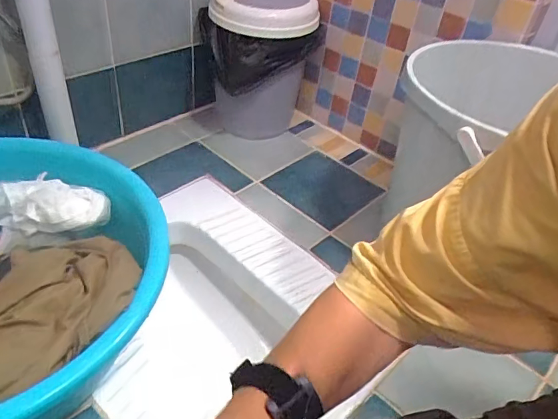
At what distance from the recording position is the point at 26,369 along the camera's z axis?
0.447 metres

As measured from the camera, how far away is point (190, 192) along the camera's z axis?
3.033 ft

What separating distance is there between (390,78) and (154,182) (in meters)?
0.551

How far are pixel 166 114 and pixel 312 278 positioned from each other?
599 mm

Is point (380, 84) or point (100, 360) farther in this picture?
point (380, 84)

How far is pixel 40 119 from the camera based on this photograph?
2.844ft

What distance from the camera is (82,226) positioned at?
2.095 feet

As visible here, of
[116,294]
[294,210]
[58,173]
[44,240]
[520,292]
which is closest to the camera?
[520,292]

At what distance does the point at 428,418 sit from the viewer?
1.026ft

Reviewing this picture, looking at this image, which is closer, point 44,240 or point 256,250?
point 44,240

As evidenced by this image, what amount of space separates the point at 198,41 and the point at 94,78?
242 millimetres

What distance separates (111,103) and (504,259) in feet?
3.081

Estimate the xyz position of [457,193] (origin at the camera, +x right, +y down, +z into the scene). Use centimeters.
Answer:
(12.2, -1.1, 32.1)

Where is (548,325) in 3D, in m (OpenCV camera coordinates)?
(0.195, 0.084, 0.345)

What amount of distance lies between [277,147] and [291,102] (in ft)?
0.378

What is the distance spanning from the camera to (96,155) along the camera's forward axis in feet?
2.353

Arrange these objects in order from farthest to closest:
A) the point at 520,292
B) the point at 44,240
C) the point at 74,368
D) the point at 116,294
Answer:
the point at 44,240 → the point at 116,294 → the point at 74,368 → the point at 520,292

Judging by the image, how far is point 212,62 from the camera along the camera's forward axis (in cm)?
95.2

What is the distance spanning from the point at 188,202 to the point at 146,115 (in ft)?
1.114

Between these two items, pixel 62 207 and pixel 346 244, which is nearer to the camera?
pixel 62 207

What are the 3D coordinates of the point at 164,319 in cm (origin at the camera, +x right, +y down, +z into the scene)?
(-19.6, 18.7, 77.4)

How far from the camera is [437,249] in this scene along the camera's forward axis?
1.046ft

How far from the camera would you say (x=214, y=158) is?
1037 millimetres
